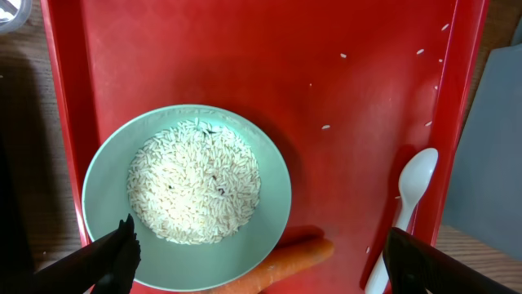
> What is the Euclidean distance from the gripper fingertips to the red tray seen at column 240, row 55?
135 mm.
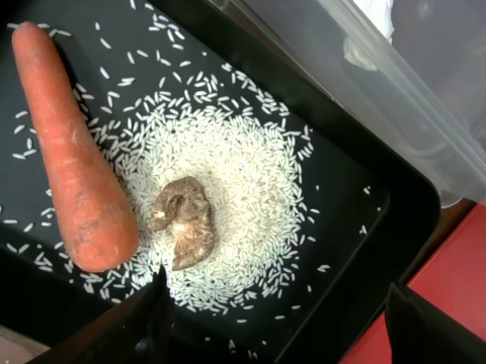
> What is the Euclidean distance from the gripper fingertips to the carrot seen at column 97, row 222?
110 mm.
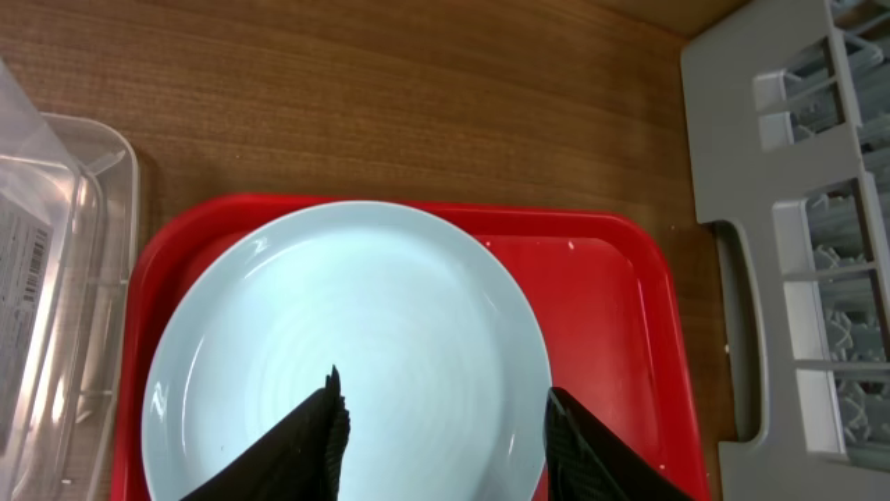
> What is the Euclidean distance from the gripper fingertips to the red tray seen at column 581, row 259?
215 mm.
